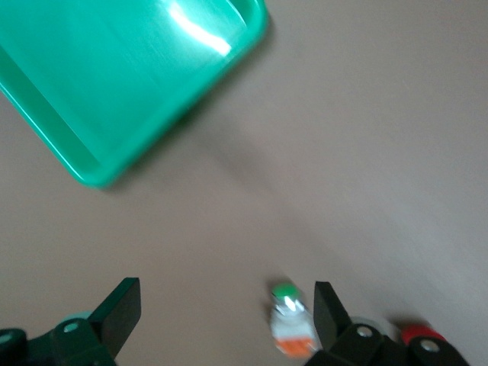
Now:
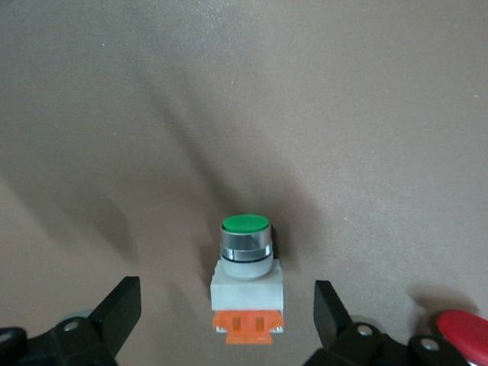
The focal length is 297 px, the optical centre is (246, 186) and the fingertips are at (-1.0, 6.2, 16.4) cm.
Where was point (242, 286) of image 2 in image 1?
[287, 324]
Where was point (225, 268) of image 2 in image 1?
[276, 314]
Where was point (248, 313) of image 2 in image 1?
[292, 337]
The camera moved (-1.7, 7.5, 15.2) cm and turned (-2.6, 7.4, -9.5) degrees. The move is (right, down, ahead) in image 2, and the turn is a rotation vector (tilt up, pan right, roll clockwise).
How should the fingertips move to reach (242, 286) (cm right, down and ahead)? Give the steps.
Same point in image 1: (287, 324)
Lens distortion: small, but there's too little parallax to triangulate reliably
Depth ≈ 14.4 cm
Right of the camera = (x − centre x) × depth ÷ focal length = (242 − 246) × 14.4 ÷ 297 = -0.2 cm
Down from the camera = (y − centre y) × depth ÷ focal length = (286 − 186) × 14.4 ÷ 297 = 4.8 cm
Offset = (right, down, depth) − fingertips = (-0.2, 4.8, 14.4) − (-1.0, 6.2, 16.4) = (0.8, -1.4, -2.0) cm
Between the fingers? maybe
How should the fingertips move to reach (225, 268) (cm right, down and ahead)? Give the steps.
Same point in image 1: (276, 314)
Lens distortion: small, but there's too little parallax to triangulate reliably
Depth ≈ 14.9 cm
Right of the camera = (x − centre x) × depth ÷ focal length = (225 − 246) × 14.9 ÷ 297 = -1.1 cm
Down from the camera = (y − centre y) × depth ÷ focal length = (268 − 186) × 14.9 ÷ 297 = 4.1 cm
Offset = (right, down, depth) − fingertips = (-1.1, 4.1, 14.9) − (-1.0, 6.2, 16.4) = (-0.1, -2.1, -1.5) cm
Between the fingers? no
